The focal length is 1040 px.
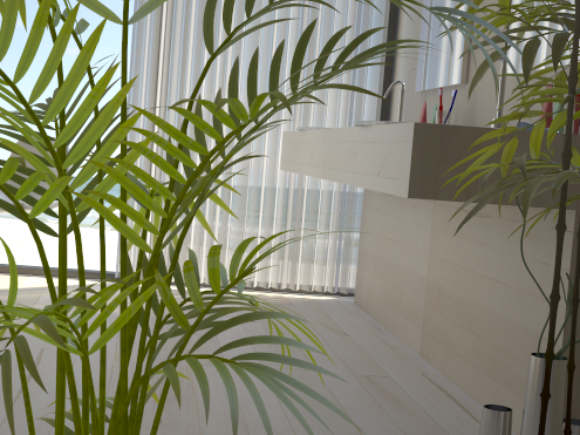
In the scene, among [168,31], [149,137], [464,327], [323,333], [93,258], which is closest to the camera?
[149,137]

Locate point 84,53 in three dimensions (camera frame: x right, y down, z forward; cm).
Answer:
(-22, -17, 109)

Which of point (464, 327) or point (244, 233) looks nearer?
point (464, 327)

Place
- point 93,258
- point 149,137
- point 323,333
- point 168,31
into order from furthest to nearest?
1. point 93,258
2. point 168,31
3. point 323,333
4. point 149,137

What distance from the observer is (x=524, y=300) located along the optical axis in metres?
2.78

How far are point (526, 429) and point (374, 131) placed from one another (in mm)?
935

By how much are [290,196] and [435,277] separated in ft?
4.73

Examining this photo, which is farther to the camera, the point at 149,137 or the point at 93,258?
the point at 93,258

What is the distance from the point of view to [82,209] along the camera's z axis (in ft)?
3.91

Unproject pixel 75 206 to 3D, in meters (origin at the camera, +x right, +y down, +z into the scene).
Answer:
(-0.28, -0.01, 1.32)

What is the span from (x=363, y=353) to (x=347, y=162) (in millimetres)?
805

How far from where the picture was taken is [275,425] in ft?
8.58

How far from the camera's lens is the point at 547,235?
266 cm

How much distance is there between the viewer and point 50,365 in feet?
9.96

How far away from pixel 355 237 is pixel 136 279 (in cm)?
370

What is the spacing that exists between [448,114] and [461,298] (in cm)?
79

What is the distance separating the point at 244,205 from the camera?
488cm

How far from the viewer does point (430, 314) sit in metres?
3.64

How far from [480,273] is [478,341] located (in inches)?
7.9

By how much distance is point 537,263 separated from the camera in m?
2.71

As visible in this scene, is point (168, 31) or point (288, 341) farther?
point (168, 31)

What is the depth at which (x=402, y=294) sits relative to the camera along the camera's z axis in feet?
13.2

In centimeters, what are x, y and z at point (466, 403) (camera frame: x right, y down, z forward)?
(51, 54, 306)
